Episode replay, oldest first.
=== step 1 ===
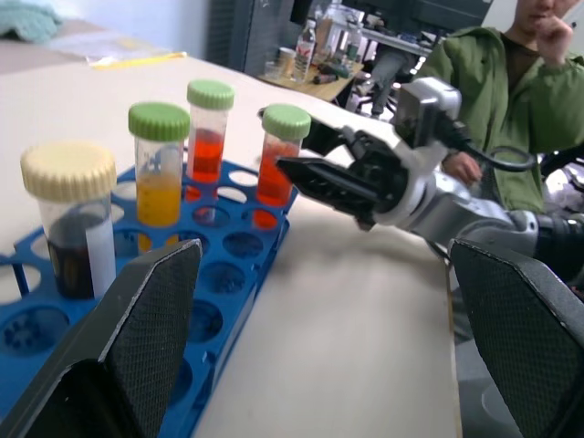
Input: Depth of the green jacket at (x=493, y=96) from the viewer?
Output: roughly 96 centimetres
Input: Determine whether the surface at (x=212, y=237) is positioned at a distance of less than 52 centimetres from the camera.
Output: yes
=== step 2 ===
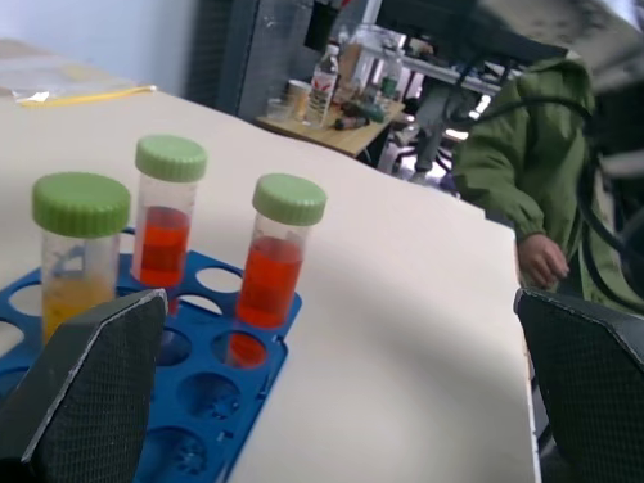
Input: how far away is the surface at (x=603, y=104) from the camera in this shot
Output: roughly 30 centimetres
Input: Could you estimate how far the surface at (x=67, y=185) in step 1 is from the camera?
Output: roughly 14 centimetres
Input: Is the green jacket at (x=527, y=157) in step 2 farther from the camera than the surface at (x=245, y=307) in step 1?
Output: yes
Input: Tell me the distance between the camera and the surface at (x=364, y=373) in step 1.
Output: roughly 24 centimetres
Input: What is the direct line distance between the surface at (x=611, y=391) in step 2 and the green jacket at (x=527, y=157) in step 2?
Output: roughly 111 centimetres
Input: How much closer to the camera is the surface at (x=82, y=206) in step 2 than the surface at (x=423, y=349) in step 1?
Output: 9 centimetres
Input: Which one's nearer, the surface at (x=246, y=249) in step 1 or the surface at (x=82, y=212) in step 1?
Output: the surface at (x=82, y=212) in step 1
